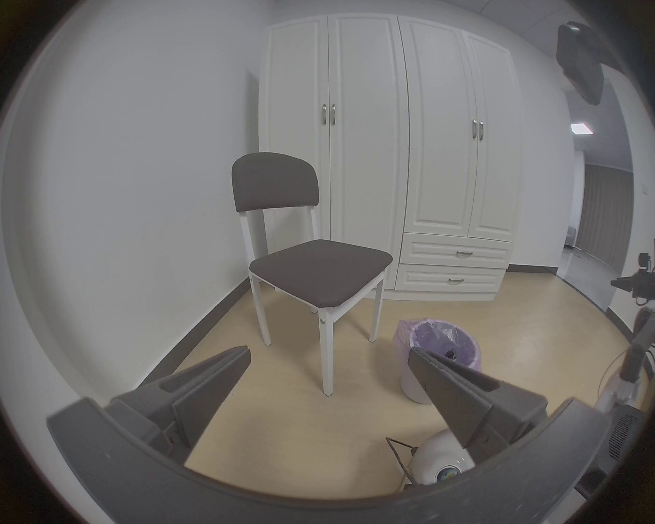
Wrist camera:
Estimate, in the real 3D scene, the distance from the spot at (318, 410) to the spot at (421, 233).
94.7 cm
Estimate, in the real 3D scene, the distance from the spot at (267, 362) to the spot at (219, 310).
46.4 cm
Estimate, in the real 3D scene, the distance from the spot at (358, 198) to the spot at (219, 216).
78.0 cm
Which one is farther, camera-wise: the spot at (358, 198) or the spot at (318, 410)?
the spot at (358, 198)
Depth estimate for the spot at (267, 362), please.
67.4 cm
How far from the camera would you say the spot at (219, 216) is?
89.4 cm
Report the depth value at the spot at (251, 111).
98.9 cm
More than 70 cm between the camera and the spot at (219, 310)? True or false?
true
